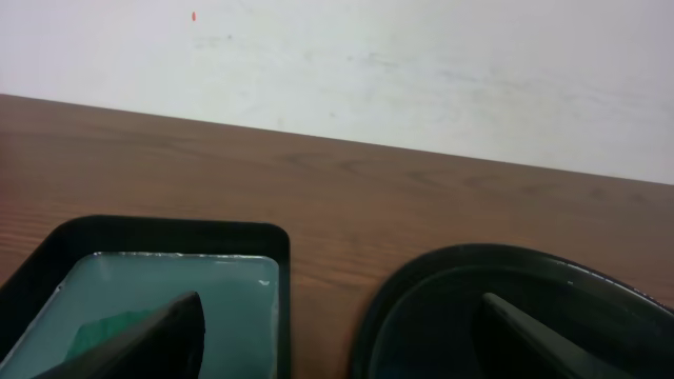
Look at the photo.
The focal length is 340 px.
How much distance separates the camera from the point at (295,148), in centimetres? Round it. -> 56 centimetres.
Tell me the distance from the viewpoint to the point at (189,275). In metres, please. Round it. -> 0.30 metres.
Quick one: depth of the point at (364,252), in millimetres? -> 370 millimetres.
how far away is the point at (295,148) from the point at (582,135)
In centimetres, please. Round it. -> 52 centimetres.
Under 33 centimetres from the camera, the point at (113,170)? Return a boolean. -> False
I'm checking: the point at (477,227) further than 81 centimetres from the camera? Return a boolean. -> False
